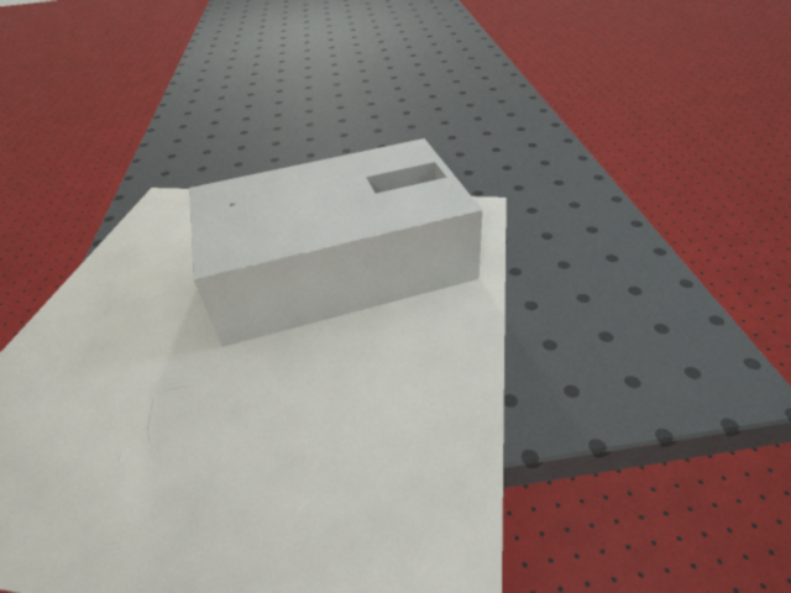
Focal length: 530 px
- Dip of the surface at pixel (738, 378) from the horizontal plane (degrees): 0 degrees
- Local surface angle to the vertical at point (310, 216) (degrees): 90 degrees
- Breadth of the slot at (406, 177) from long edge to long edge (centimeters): 2.9 centimeters
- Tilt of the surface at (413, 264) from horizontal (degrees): 90 degrees
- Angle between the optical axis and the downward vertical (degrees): 47 degrees
